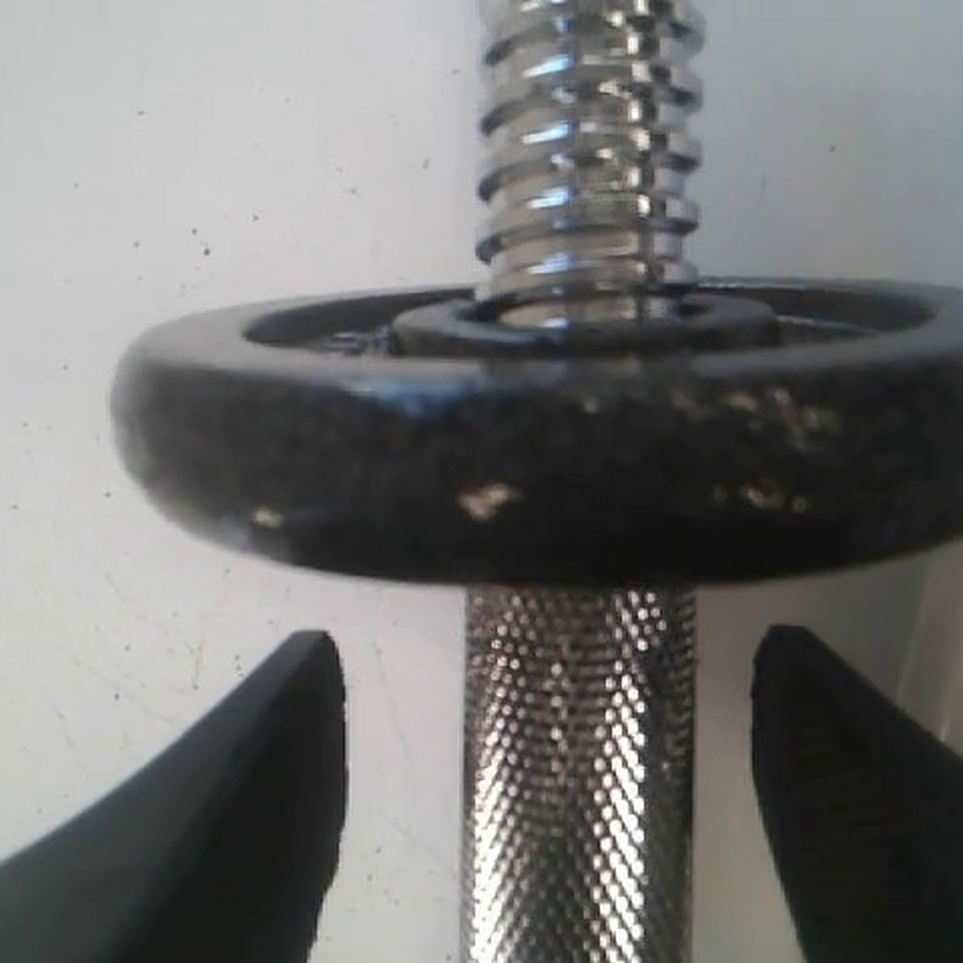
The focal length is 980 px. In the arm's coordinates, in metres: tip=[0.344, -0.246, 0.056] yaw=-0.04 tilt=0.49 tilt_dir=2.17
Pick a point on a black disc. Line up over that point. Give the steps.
Black disc: at (590, 446)
Going straight down, the gripper lands at: (546, 699)
Error right in the picture ≈ 0.020 m
Error up in the picture ≈ 0.030 m
Picture right, in the arm's axes = (cos(yaw), sin(yaw)) = (cos(-0.04), sin(-0.04)) = (0.999, -0.040)
Picture up, in the arm's axes = (-sin(yaw), cos(yaw)) = (0.040, 0.999)
Move = error right × picture right + error up × picture up = 0.020 × (0.999, -0.040) + 0.030 × (0.040, 0.999) = (0.021, 0.029) m
New position = tip + move = (0.344, -0.246) + (0.021, 0.029) = (0.365, -0.217) m
Distance to move = √(0.021² + 0.029²) = 0.036 m
Lined up before moving (within 0.02 m)? 0.036 ≥ 0.02, so no
